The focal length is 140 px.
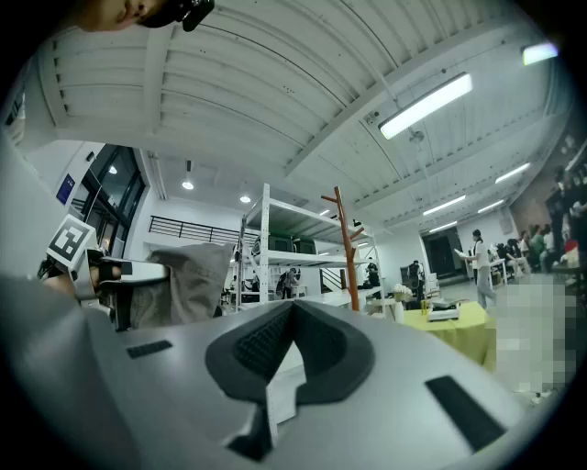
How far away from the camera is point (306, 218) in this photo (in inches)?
54.19

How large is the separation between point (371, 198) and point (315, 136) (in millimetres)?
1882

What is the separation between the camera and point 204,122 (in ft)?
3.70

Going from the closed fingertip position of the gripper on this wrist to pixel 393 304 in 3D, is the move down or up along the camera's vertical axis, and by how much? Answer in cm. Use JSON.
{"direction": "down", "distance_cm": 105.3}

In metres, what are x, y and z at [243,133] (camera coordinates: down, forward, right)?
(-1.203, 1.368, -0.611)

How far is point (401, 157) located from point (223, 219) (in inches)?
235.47

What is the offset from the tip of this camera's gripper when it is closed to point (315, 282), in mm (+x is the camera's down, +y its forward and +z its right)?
(1357, 3852, 631)

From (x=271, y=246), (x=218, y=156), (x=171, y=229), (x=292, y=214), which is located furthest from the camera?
(x=171, y=229)

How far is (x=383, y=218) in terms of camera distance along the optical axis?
3.74 meters

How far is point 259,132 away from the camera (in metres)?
1.39

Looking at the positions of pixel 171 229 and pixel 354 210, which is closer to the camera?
pixel 354 210

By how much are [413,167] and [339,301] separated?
2504 millimetres

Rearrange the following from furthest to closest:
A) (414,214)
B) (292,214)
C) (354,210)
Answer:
(414,214) → (354,210) → (292,214)

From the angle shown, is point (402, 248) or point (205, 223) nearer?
point (402, 248)

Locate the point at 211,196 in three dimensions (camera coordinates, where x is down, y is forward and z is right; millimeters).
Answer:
(-1342, 4351, -2949)

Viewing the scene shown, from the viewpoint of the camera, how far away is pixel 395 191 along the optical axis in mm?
2253

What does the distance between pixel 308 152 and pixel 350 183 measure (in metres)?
1.16

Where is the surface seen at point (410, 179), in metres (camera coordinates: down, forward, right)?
(-1.024, 2.010, 2.130)

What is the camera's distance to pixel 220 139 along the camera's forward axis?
138.8 centimetres

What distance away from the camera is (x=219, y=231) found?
5231mm

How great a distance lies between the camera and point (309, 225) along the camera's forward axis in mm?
1548

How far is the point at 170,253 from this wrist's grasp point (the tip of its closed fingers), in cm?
18.6

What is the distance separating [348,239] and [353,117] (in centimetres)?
128.7

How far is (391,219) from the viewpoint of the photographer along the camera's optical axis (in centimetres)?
388.1

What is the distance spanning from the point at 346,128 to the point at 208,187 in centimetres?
480.5

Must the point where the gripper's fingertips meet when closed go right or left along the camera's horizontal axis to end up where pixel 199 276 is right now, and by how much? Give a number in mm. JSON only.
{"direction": "left", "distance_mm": 126}

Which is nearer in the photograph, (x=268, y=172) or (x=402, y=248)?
(x=268, y=172)
